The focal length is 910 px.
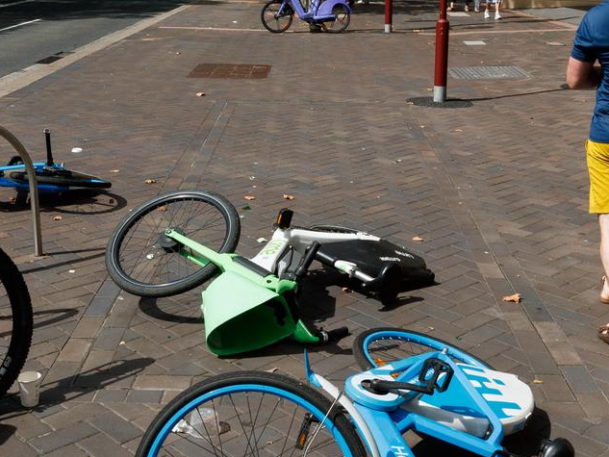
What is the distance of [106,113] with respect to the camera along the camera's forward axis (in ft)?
33.4

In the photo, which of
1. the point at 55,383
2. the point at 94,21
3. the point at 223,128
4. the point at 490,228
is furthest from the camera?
the point at 94,21

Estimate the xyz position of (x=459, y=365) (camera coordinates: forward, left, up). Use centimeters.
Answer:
(369, -62, -55)

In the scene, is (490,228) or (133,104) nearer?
(490,228)

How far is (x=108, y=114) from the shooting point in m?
10.1

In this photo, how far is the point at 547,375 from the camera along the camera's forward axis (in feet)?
13.8

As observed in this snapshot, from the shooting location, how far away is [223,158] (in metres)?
8.12

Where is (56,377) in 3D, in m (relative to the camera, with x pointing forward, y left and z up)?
(4.07, 1.12, -0.68)

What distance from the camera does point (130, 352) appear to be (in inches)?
171

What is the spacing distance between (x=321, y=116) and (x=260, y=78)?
121 inches

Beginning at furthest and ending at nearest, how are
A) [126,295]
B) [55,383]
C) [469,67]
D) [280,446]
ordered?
1. [469,67]
2. [126,295]
3. [55,383]
4. [280,446]

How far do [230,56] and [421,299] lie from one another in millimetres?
11055

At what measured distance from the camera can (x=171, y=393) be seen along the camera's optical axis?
12.9 ft

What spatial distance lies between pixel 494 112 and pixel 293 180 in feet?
13.2

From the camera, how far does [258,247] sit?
574 centimetres

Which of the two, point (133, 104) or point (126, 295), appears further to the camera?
point (133, 104)

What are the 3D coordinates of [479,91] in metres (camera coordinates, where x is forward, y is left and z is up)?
(12.03, -2.29, 1.80)

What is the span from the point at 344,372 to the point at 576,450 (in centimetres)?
106

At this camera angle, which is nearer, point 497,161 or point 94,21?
point 497,161

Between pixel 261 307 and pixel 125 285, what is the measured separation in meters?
1.01

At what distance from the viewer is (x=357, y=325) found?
4687mm

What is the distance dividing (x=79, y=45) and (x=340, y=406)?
48.2ft

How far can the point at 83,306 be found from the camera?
487 cm
